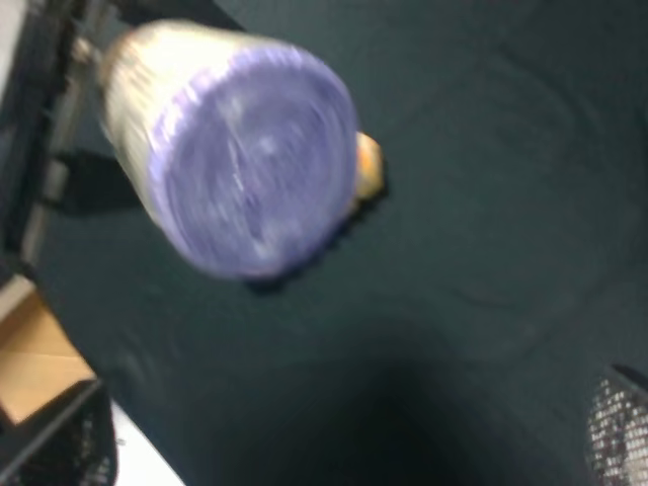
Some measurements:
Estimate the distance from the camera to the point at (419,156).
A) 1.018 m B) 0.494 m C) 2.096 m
B)
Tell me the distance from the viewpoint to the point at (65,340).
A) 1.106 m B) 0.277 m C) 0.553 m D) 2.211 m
C)
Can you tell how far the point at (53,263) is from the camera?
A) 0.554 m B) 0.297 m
A)
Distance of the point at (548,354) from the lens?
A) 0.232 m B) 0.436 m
B)
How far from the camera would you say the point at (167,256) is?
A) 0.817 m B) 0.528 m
B)
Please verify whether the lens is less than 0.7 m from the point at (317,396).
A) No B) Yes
B)
